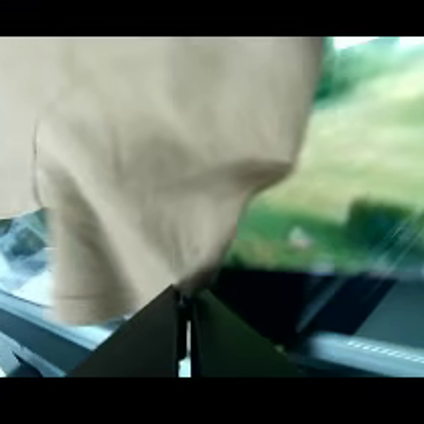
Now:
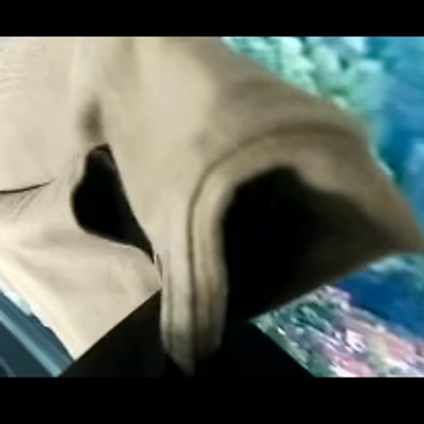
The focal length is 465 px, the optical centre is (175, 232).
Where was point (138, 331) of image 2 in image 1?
on the gripper
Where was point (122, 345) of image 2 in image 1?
on the gripper
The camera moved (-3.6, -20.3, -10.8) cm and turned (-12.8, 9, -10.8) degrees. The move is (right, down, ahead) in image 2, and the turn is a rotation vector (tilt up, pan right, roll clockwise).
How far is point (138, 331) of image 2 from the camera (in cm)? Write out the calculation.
Same point in image 1: it moves with the camera, so can't triangulate
Estimated depth ≈ 11.8 cm
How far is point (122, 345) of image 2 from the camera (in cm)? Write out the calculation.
Same point in image 1: it moves with the camera, so can't triangulate
Estimated depth ≈ 11.2 cm
